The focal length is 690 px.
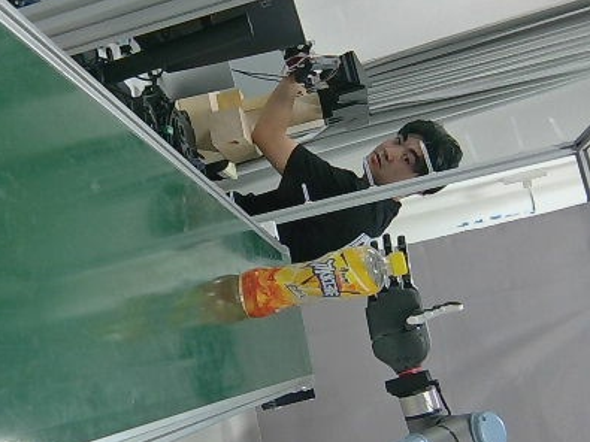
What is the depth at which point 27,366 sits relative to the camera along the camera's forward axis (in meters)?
0.34

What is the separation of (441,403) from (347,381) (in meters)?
0.41

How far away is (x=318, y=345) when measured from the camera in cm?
173.0

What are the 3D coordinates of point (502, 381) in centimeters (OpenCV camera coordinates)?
(48.6, 37.9, 165.7)

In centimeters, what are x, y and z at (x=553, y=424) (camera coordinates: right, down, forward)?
(59.2, 47.0, 162.5)

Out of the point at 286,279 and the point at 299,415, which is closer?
the point at 286,279

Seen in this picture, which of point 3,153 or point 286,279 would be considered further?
point 286,279

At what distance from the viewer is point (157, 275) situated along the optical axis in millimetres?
591

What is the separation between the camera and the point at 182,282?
66.7cm

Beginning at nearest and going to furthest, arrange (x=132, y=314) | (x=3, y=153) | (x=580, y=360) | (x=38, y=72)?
(x=3, y=153), (x=38, y=72), (x=132, y=314), (x=580, y=360)

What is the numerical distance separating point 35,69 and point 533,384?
1487mm

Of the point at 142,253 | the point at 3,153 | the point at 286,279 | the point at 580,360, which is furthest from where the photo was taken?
the point at 580,360

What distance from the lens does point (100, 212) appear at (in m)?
0.49

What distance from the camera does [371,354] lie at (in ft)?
5.61

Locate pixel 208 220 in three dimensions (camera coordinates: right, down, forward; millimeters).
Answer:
(-105, -1, 830)

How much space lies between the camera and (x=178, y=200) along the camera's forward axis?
721mm

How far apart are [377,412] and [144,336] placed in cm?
126.4

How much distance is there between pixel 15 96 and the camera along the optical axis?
401mm

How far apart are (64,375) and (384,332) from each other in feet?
3.46

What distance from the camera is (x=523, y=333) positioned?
65.69 inches

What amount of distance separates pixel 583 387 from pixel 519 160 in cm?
55.5

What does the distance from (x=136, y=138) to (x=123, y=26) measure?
4.74 inches

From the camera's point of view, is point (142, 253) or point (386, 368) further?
point (386, 368)
